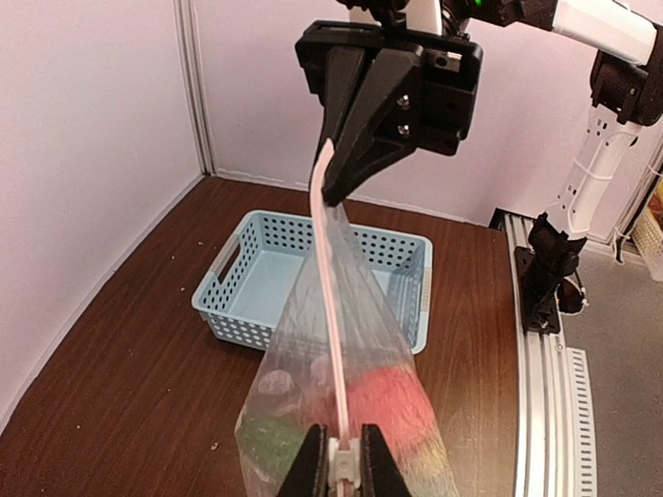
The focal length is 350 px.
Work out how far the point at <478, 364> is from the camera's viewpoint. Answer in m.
Maybe 0.455 m.
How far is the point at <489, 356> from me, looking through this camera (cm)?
Close to 46.4 cm.
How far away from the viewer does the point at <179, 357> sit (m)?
Close to 0.446 m.
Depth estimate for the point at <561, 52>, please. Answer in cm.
The depth is 46.3 cm.
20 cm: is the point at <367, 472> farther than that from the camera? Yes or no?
no
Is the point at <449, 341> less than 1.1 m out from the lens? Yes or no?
yes
